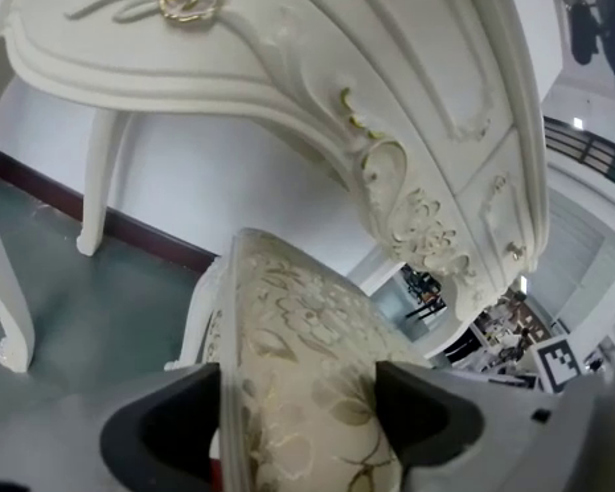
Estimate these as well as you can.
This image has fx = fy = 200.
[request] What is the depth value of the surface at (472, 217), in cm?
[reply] 20.1 cm.
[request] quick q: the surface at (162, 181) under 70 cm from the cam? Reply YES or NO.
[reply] YES.
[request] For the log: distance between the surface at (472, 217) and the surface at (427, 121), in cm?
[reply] 14.5 cm.
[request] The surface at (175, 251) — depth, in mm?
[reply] 596 mm.
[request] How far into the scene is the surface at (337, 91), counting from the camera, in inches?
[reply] 3.6 in.
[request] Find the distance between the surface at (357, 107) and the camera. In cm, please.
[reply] 9.9 cm.
